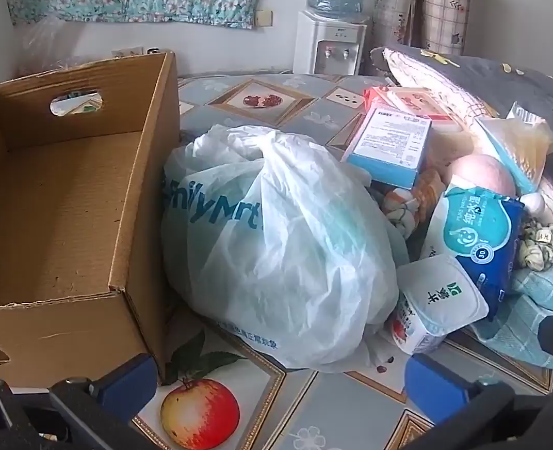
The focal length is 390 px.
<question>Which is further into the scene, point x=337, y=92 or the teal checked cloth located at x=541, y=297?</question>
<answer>point x=337, y=92</answer>
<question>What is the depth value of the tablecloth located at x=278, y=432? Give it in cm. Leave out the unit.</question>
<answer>23.1</answer>
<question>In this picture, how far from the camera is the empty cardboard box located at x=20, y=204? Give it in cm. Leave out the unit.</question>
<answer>39.2</answer>
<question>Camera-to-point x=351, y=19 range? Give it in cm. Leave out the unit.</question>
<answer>160.7</answer>
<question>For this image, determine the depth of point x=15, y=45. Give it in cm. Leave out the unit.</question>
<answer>145.4</answer>
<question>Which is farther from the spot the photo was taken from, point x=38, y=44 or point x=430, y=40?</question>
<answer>point x=430, y=40</answer>
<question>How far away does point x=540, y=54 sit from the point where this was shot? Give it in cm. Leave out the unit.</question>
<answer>194.6</answer>
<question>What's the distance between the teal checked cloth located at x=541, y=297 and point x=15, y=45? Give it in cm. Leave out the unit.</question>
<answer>217.7</answer>
